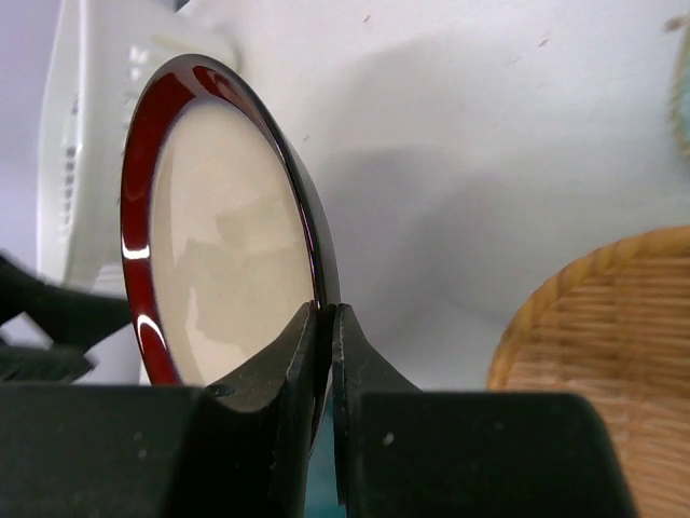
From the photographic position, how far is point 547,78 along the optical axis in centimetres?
21.0

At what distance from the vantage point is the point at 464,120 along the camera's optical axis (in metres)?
0.25

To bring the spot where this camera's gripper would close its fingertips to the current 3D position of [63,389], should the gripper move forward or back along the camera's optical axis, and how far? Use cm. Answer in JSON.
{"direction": "back", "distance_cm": 11.5}

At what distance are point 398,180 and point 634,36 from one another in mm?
145

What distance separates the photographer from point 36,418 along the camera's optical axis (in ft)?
0.11

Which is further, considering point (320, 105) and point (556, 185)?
point (320, 105)

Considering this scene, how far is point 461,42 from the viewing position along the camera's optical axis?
0.25 meters

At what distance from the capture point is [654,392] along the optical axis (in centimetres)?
16.1

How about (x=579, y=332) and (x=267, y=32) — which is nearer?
(x=579, y=332)

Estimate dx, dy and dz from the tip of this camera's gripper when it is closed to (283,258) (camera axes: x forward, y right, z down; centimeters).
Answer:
(2.4, -1.9, -1.9)

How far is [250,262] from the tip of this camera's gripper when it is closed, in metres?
0.06

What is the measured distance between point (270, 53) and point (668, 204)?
1.267 feet

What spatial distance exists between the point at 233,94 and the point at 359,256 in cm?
16.8

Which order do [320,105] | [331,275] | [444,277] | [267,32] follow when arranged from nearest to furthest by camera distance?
1. [331,275]
2. [444,277]
3. [320,105]
4. [267,32]

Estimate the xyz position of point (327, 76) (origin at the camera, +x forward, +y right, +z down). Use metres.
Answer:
(0.354, -0.015, -0.159)

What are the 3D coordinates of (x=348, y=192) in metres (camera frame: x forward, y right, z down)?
(0.328, 0.003, -0.056)

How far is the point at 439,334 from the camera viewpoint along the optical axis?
10.11 inches

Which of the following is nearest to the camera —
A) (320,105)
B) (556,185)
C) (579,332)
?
(579,332)

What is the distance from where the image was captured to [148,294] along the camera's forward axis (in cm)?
27.2

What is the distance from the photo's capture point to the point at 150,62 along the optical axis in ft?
1.29

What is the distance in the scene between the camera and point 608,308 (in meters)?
0.17

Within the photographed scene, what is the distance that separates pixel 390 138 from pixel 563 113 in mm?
118

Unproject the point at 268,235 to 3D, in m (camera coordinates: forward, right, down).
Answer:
(0.180, -0.032, -0.013)

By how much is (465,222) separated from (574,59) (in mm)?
95

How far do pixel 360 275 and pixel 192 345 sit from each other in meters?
0.13

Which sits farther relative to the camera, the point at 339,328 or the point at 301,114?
the point at 301,114

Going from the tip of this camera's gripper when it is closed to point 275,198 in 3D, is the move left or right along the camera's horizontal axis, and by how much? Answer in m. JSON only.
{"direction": "left", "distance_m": 0.022}
